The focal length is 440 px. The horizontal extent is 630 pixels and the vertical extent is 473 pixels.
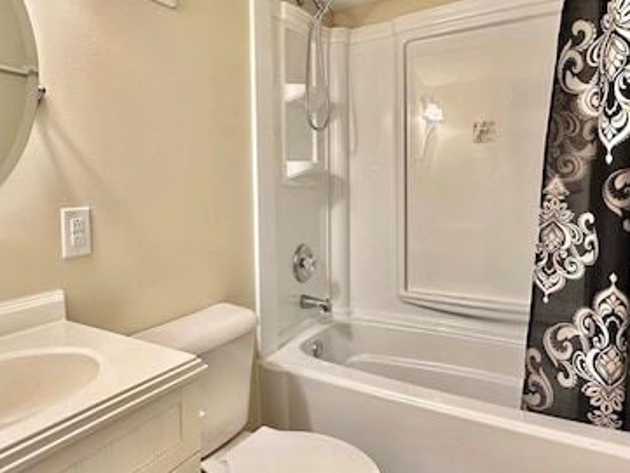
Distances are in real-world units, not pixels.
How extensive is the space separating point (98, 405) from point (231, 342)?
77 centimetres

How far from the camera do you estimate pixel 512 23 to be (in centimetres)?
202

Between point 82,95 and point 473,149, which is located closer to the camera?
point 82,95

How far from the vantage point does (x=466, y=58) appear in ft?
6.95

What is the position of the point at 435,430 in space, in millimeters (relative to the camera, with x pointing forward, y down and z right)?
(1525, 606, 366)

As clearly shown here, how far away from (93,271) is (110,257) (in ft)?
0.22

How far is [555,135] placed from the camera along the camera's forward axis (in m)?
1.42

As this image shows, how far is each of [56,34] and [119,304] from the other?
2.50 feet

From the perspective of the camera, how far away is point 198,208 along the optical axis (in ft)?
4.98

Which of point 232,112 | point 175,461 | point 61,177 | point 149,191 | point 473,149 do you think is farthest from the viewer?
point 473,149

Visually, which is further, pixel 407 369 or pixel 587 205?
pixel 407 369

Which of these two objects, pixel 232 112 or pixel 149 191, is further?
pixel 232 112

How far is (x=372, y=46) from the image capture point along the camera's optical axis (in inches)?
91.0

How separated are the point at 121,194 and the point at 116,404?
2.29ft

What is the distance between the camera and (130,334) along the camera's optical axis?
1290 millimetres

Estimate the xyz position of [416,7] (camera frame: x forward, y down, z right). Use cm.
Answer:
(221, -117, 50)

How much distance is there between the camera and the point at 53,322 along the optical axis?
3.46 ft

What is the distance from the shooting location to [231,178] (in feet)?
5.45

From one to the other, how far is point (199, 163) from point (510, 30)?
1.54 m

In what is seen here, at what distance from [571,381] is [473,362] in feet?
2.46

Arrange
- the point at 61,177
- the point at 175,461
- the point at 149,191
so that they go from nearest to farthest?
the point at 175,461, the point at 61,177, the point at 149,191

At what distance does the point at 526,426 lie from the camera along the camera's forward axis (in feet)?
4.64

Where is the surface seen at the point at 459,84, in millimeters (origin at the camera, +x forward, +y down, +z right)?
(2150, -739, 676)
